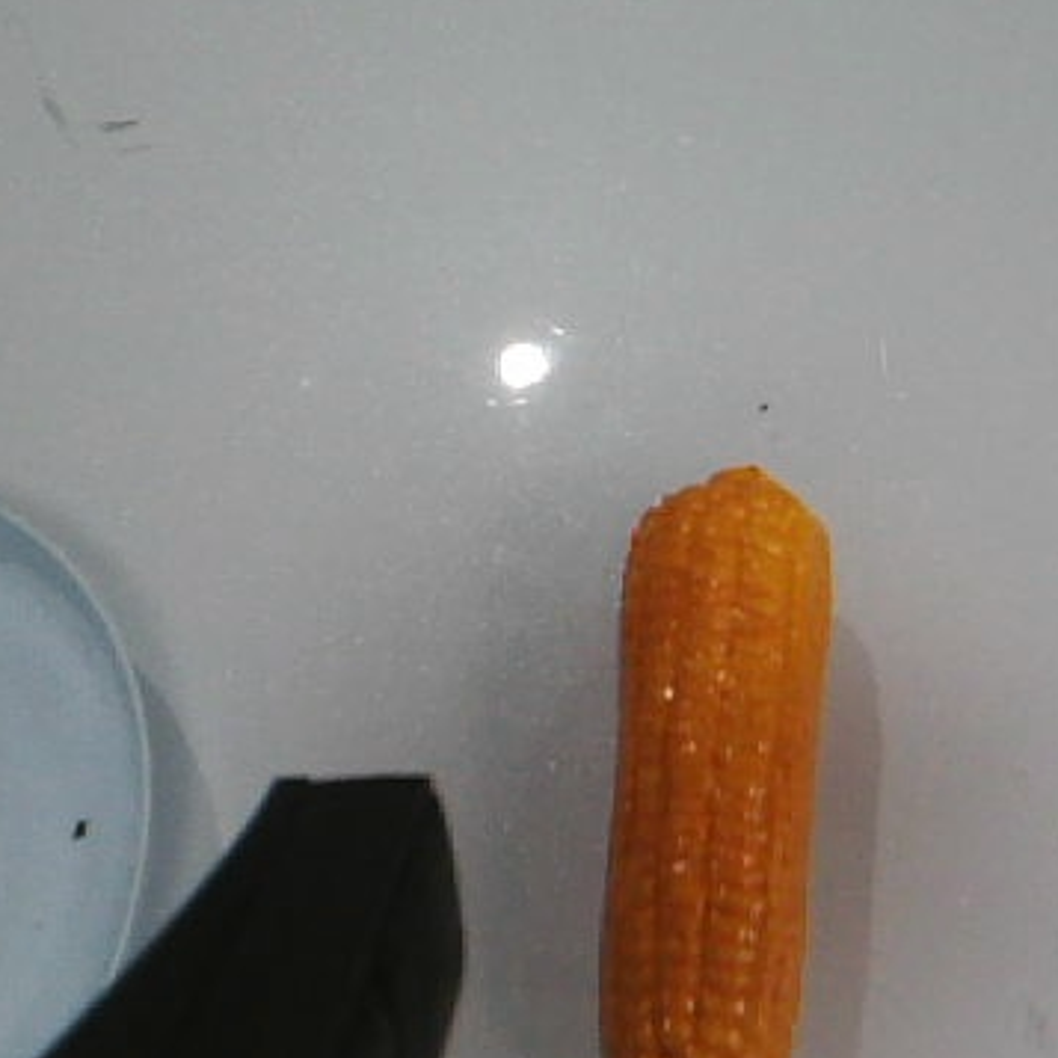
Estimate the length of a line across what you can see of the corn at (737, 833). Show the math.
Real size ≈ 3.9 cm
Edge pixels: (613, 826), (811, 838)
Size in the image = √((811 − 613)² + (838 − 826)²) = 198 px
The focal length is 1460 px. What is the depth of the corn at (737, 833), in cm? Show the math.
Depth = focal length × real size / size in the image = 1460 × 3.9 / 198 = 28.8 cm
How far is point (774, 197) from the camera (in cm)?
38.7
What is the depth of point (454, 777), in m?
0.329
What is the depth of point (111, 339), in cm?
38.1
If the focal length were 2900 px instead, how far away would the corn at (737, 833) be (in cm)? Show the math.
Depth = focal length × real size / size in the image = 2900 × 3.9 / 198 = 57.1 cm
